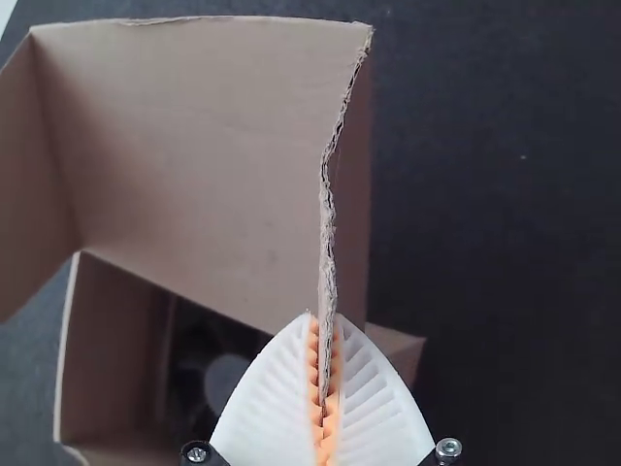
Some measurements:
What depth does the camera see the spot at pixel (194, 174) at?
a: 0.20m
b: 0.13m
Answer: a
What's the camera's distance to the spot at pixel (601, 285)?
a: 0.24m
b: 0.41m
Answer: a
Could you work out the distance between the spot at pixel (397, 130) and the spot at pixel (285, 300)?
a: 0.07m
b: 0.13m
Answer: b
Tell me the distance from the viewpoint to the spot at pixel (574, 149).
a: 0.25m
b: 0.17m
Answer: a
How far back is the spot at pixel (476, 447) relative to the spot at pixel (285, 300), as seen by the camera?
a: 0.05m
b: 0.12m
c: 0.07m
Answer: a
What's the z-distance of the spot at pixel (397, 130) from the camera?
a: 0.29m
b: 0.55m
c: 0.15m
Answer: a
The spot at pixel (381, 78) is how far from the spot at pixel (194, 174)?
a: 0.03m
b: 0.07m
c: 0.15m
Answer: c
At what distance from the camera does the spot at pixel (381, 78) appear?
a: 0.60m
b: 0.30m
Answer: b
